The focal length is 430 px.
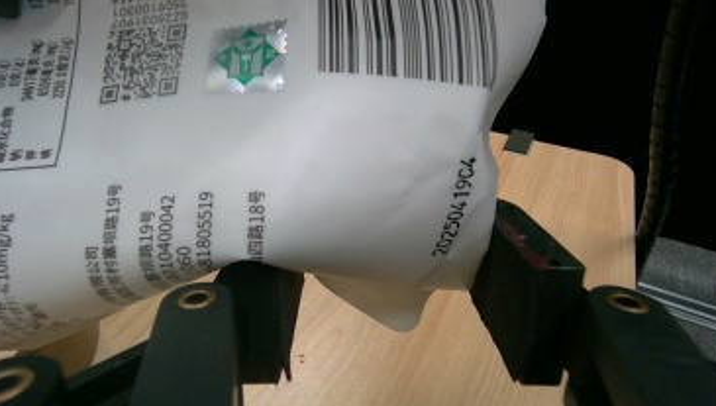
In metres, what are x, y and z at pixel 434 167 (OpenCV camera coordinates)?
(0.013, -0.006, 0.071)

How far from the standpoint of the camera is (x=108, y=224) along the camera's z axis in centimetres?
6.8

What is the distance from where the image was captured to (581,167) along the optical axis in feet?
1.178

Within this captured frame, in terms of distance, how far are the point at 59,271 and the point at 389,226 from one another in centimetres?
5.5

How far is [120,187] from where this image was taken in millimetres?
69

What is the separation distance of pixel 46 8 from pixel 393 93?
0.066 m

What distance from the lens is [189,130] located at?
70 millimetres

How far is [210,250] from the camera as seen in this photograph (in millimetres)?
68

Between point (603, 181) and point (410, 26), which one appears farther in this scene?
point (603, 181)

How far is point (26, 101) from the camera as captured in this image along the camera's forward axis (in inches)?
2.90

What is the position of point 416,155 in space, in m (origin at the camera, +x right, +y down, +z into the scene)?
(0.010, -0.008, 0.070)

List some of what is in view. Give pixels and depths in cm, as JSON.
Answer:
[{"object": "white pouch", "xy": [252, 116], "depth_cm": 6.9}]

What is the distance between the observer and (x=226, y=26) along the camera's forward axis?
0.073m

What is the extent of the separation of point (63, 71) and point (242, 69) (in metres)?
0.034

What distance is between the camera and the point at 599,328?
2.41 inches

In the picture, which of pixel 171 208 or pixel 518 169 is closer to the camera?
pixel 171 208

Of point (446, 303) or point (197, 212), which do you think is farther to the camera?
point (446, 303)

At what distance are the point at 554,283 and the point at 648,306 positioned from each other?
0.013 m
